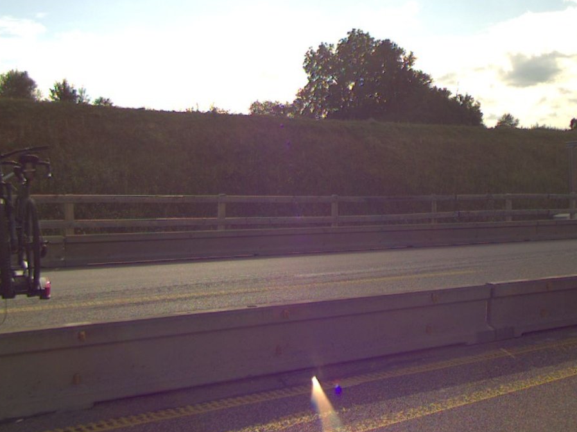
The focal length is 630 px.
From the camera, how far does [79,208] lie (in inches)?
200

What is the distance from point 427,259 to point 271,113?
5180 cm

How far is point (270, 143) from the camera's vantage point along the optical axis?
56.0m

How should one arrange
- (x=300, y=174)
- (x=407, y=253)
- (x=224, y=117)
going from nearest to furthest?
(x=407, y=253) < (x=300, y=174) < (x=224, y=117)

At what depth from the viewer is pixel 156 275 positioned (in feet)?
17.8

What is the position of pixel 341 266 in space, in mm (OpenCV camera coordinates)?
(875, 784, 10317)

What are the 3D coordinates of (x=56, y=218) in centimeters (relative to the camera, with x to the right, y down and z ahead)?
(-181, 2, 495)

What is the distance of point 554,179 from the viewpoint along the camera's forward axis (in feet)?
230

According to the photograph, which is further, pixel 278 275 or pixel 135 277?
pixel 278 275

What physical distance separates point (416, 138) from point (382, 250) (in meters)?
57.5

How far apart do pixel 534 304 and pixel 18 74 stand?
62.2 meters

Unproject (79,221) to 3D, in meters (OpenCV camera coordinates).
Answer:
(-1.66, 0.04, 5.07)

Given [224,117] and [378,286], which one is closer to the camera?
[378,286]

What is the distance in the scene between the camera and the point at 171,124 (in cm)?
5353

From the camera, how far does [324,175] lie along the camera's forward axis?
54.7 metres

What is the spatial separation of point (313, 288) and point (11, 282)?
4.31 meters

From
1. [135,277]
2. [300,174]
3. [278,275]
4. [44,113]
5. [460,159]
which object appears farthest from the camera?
[460,159]

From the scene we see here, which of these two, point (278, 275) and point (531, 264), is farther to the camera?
point (531, 264)

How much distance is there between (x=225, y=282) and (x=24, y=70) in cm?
5886

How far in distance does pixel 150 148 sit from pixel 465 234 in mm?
37544

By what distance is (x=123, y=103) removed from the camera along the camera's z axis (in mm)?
54352

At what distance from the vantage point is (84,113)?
50.6m

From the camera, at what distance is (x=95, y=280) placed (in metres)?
5.13
